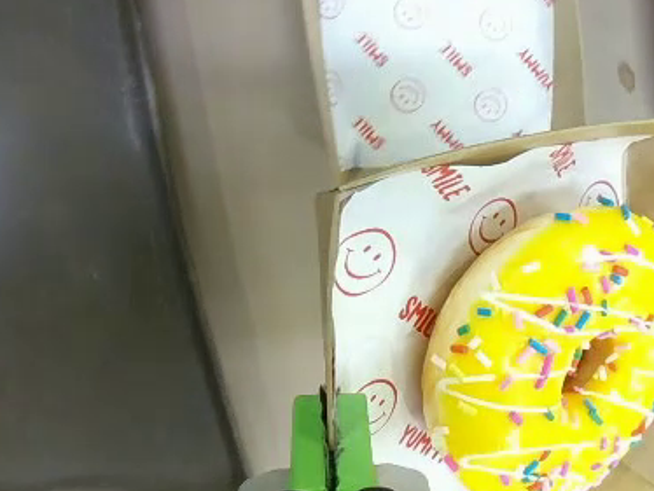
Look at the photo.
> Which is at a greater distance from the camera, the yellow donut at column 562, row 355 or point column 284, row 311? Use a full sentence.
Of the yellow donut at column 562, row 355 and point column 284, row 311, the more remote from the camera is point column 284, row 311.
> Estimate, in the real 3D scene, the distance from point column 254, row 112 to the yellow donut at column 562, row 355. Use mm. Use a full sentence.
The real-world distance between point column 254, row 112 and the yellow donut at column 562, row 355 is approximately 224 mm.
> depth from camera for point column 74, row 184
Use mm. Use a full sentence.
The z-distance from the camera to point column 74, row 184 is 334 mm.
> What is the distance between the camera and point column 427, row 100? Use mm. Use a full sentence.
The camera is separated from point column 427, row 100 by 324 mm.
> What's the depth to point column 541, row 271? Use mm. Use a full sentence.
Point column 541, row 271 appears at a camera distance of 143 mm.
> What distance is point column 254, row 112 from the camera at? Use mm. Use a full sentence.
The depth at point column 254, row 112 is 325 mm.
